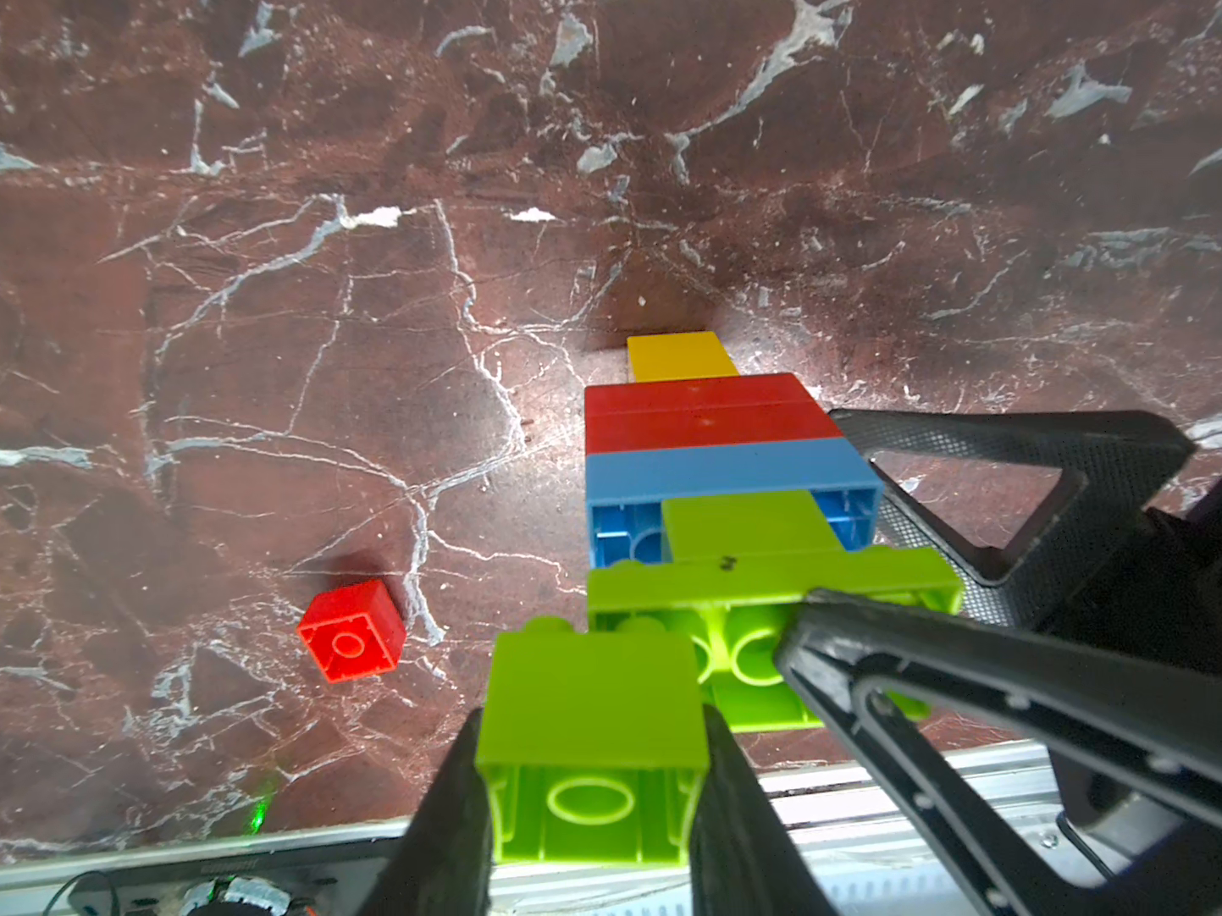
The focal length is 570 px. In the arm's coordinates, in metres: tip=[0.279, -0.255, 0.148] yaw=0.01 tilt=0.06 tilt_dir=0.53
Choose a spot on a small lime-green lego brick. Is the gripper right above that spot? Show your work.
Small lime-green lego brick: at (590, 752)
Spot straight below the gripper: (594, 729)
Offset right in the image ≈ -0.001 m
Offset up in the image ≈ 0.014 m (measured parallel to the ground, though from here the point appears below the landing spot)
Image right, in the arm's axes = (cos(yaw), sin(yaw)) = (cos(0.01), sin(0.01)) = (1.000, 0.010)
Image up, in the arm's axes = (-sin(yaw), cos(yaw)) = (-0.010, 1.000)
Move = offset right × image right + offset up × image up = -0.001 × (1.000, 0.010) + 0.014 × (-0.010, 1.000) = (-0.001, 0.014) m
Target = tip + move = (0.279, -0.255) + (-0.001, 0.014) = (0.278, -0.241) m
Distance to move = √((-0.001)² + 0.014²) = 0.014 m
Lined up (within 0.02 m)? 0.014 < 0.02, so yes
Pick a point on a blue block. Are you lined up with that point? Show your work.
Blue block: at (635, 480)
Spot straight below the gripper: (594, 729)
Offset right in the image ≈ 0.011 m
Offset up in the image ≈ 0.018 m
Image right, in the arm's axes = (cos(yaw), sin(yaw)) = (cos(0.01), sin(0.01)) = (1.000, 0.010)
Image up, in the arm's axes = (-sin(yaw), cos(yaw)) = (-0.010, 1.000)
Move = offset right × image right + offset up × image up = 0.011 × (1.000, 0.010) + 0.018 × (-0.010, 1.000) = (0.011, 0.018) m
Target = tip + move = (0.279, -0.255) + (0.011, 0.018) = (0.290, -0.237) m
Distance to move = √(0.011² + 0.018²) = 0.021 m
Lined up (within 0.02 m)? 0.021 ≥ 0.02, so no
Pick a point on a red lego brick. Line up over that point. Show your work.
Red lego brick: at (353, 631)
Spot straight below the gripper: (594, 729)
Offset right in the image ≈ -0.096 m
Offset up in the image ≈ -0.095 m (measured parallel to the ground, though from here the point appears above the landing spot)
Image right, in the arm's axes = (cos(yaw), sin(yaw)) = (cos(0.01), sin(0.01)) = (1.000, 0.010)
Image up, in the arm's axes = (-sin(yaw), cos(yaw)) = (-0.010, 1.000)
Move = offset right × image right + offset up × image up = -0.096 × (1.000, 0.010) + (-0.095) × (-0.010, 1.000) = (-0.095, -0.096) m
Target = tip + move = (0.279, -0.255) + (-0.095, -0.096) = (0.184, -0.351) m
Distance to move = √((-0.095)² + (-0.096)²) = 0.135 m
Already lined up (within 0.02 m)? 0.135 ≥ 0.02, so no
